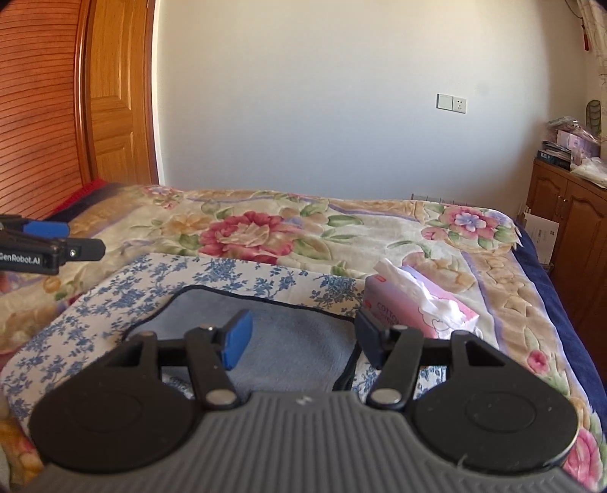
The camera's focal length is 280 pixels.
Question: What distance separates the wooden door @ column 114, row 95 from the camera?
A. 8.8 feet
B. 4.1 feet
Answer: B

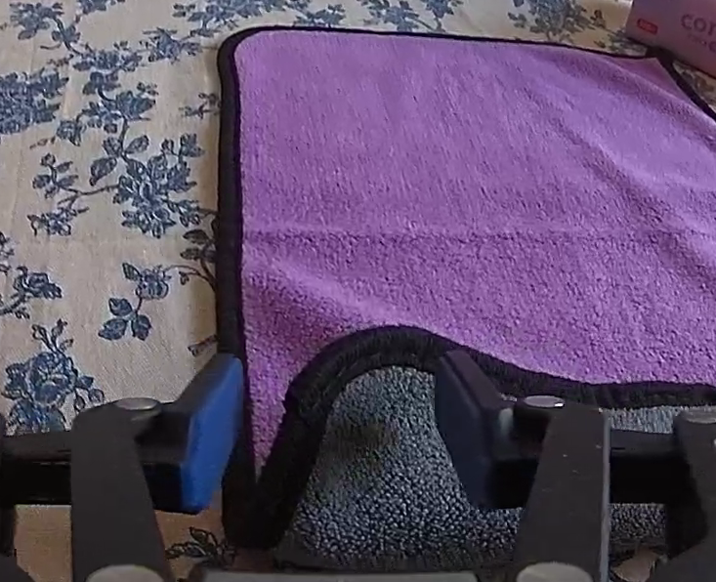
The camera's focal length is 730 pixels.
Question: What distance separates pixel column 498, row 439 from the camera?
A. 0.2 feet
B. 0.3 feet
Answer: B

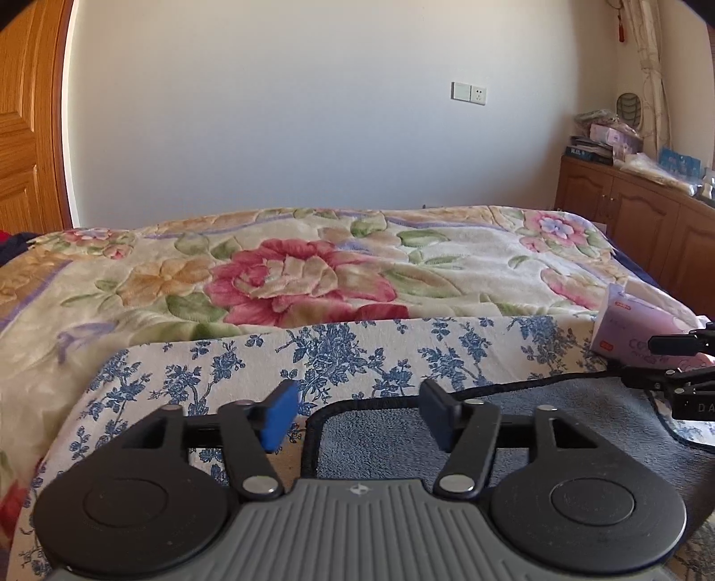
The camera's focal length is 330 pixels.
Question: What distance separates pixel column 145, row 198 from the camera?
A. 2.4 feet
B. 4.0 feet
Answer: B

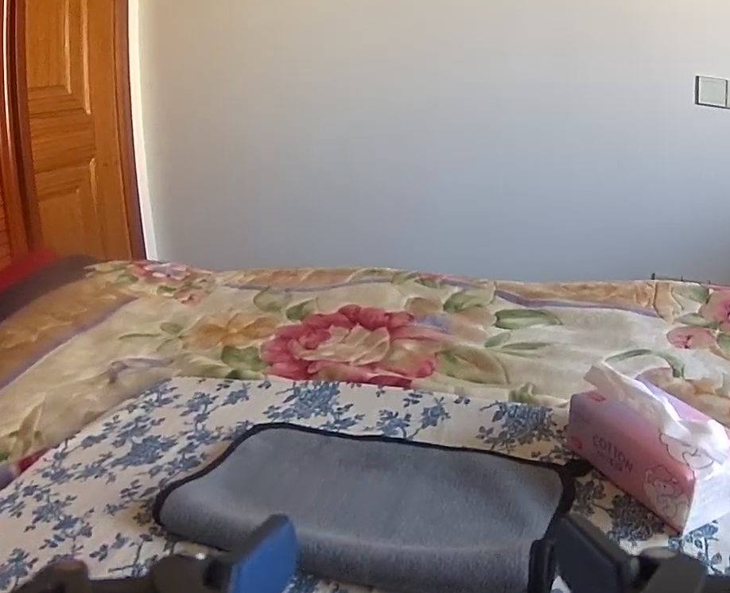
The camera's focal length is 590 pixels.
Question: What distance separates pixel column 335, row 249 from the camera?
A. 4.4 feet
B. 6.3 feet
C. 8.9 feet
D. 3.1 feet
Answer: B

